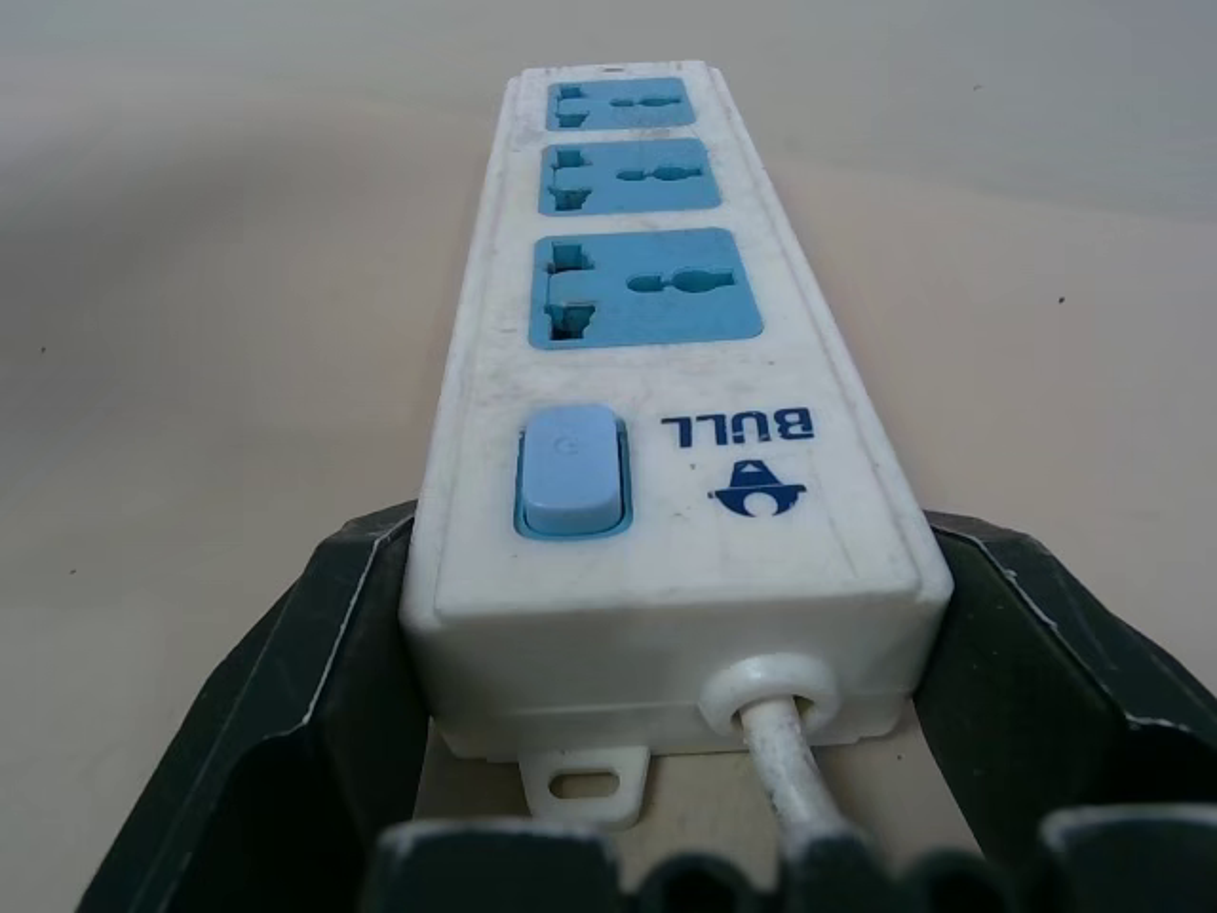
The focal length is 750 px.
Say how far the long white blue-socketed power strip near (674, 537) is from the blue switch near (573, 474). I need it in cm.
1.2 cm

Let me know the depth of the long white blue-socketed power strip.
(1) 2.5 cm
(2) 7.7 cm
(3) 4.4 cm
2

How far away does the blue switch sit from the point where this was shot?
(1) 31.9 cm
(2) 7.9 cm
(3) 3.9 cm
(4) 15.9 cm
2

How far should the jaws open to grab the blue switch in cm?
1.1 cm

